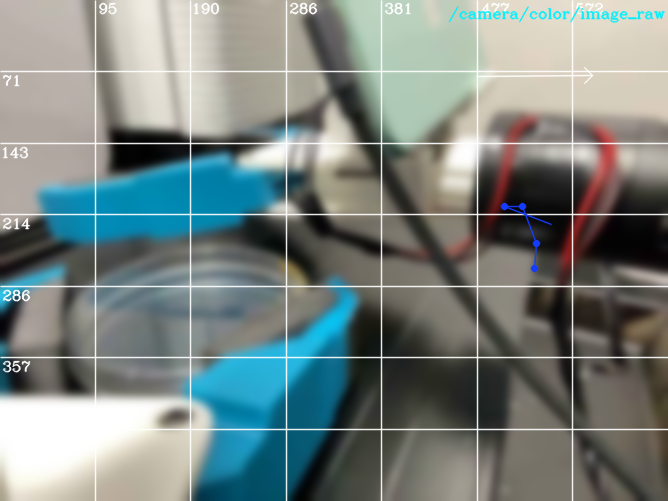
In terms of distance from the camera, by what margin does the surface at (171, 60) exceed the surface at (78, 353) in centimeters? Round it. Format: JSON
{"value_cm": 19}

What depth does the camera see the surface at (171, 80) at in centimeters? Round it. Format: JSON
{"value_cm": 35}

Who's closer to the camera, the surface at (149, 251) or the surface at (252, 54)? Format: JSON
{"value": "surface at (149, 251)"}

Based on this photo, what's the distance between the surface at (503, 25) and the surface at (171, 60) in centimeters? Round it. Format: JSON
{"value_cm": 45}

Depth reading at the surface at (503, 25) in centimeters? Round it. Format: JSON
{"value_cm": 61}

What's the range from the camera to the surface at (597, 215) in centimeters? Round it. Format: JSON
{"value_cm": 15}

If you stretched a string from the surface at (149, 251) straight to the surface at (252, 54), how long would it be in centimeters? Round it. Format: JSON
{"value_cm": 20}

